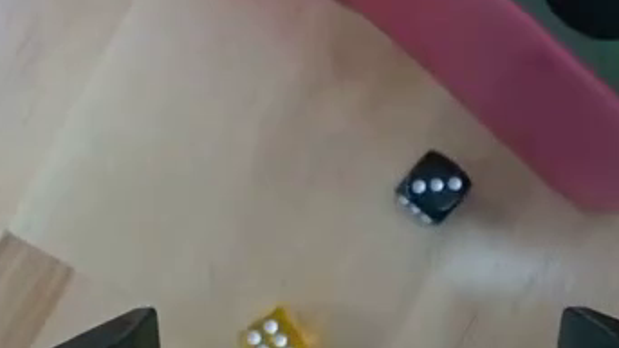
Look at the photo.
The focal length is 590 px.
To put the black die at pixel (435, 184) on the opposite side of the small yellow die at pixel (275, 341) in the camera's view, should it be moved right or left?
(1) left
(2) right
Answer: 1
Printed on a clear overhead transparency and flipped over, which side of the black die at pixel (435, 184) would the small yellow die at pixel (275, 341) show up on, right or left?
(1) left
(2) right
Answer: 2
